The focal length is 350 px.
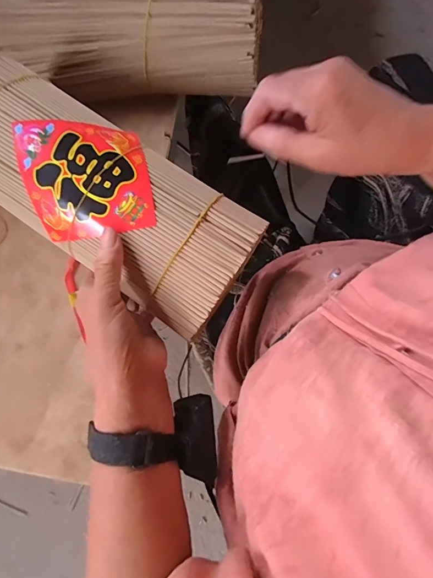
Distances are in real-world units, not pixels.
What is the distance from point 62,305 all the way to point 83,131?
0.650 ft

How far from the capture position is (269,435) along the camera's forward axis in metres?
0.246

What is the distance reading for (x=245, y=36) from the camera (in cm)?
36.7

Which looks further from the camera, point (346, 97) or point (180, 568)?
point (180, 568)

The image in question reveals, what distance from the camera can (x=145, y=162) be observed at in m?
0.317

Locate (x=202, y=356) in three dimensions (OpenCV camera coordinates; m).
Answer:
(-0.024, 0.112, 0.609)

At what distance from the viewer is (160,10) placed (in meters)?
0.361

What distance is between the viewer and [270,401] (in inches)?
10.22

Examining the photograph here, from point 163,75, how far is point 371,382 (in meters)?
0.385

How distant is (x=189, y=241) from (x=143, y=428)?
0.510ft

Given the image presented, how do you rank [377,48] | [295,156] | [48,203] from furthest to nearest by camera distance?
[377,48] → [48,203] → [295,156]

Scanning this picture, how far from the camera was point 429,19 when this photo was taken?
3.473 ft

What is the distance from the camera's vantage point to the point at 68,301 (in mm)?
407

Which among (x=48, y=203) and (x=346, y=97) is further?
(x=48, y=203)

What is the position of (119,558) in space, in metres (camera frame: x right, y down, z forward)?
(-0.071, 0.194, 0.266)

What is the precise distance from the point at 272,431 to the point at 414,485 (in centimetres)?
9.0

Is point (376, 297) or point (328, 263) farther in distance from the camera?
point (328, 263)

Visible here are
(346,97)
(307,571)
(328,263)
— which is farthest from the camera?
(328,263)

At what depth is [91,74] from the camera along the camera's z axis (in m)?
0.395

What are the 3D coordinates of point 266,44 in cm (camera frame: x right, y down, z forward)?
(14.5, -70.9, 99.0)

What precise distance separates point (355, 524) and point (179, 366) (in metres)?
0.718

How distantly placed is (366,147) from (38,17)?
0.387 metres

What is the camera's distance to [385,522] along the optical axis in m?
0.170
